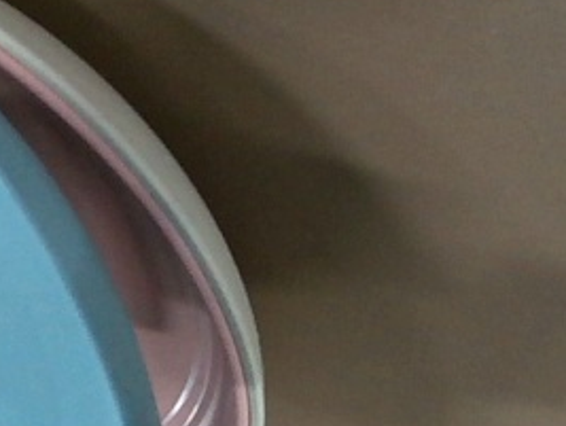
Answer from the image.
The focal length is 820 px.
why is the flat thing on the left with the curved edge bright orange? it isn't orange, it's blue.
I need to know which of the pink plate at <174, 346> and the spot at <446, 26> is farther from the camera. the pink plate at <174, 346>
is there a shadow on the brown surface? yes, there's a dark shadow on it to the right of the dish.
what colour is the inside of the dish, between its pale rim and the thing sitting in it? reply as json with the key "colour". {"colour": "pink"}
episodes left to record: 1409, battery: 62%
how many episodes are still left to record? 1409 episodes
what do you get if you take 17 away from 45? 28
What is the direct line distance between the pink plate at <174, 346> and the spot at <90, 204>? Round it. roughly 4 centimetres
